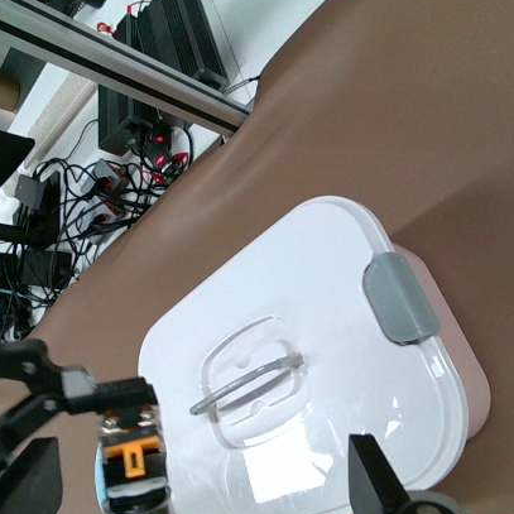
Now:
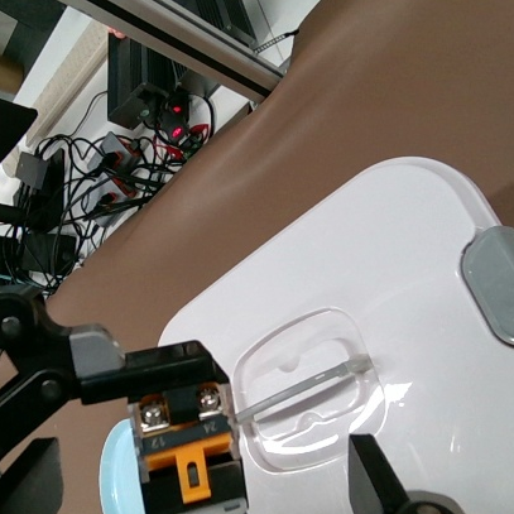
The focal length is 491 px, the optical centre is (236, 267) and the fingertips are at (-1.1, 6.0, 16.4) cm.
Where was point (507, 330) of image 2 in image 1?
[392, 331]
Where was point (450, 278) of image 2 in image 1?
[356, 292]
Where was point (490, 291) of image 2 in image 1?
[382, 302]
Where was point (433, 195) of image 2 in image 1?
[344, 227]
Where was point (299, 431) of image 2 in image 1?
[251, 415]
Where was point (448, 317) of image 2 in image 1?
[355, 322]
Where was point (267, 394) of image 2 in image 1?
[226, 387]
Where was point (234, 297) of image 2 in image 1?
[200, 308]
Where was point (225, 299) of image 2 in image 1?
[193, 310]
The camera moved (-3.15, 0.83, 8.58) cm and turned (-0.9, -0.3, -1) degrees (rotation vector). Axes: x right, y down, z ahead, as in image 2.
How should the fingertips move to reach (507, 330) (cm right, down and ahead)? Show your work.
Match in image 1: (392, 331)
Lens distortion: small
Corrected for the turn = (392, 331) rotated by (0.9, 0.3, 1) degrees = (393, 326)
Disparity in x = 393 - 507 = -114 px
Pixels from centre = 393 - 236 = 157 px
Depth = (focal length · move right - pixels from centre · move ahead) / disparity = (491 · (-3.15) - 157 · 8.58) / (-114) = (-1546.65 - 1347.06) / (-114) = -2893.71 / (-114) = 25.4 cm
Right of the camera = (x - centre x) · depth / focal length = (507 - 236) · 25.4 / 491 = 14.0 cm
Down from the camera = (y - centre y) · depth / focal length = (330 - 267) · 25.4 / 491 = 3.3 cm
From the fingertips = (right, down, depth) - fingertips = (14.0, 3.3, 25.4) - (-1.1, 6.0, 16.4) = (15.1, -2.7, 9.0) cm
Between the fingers? no
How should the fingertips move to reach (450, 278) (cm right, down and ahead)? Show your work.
Match in image 1: (356, 292)
Lens distortion: small
Corrected for the turn = (356, 292) rotated by (0.9, 0.3, 1) degrees = (358, 286)
Disparity in x = 358 - 450 = -92 px
Pixels from centre = 358 - 236 = 122 px
Depth = (focal length · move right - pixels from centre · move ahead) / disparity = (491 · (-3.15) - 122 · 8.58) / (-92) = (-1546.65 - 1046.76) / (-92) = -2593.41 / (-92) = 28.2 cm
Right of the camera = (x - centre x) · depth / focal length = (450 - 236) · 28.2 / 491 = 12.3 cm
Down from the camera = (y - centre y) · depth / focal length = (278 - 267) · 28.2 / 491 = 0.6 cm
From the fingertips = (right, down, depth) - fingertips = (12.3, 0.6, 28.2) - (-1.1, 6.0, 16.4) = (13.4, -5.4, 11.8) cm
Between the fingers? no
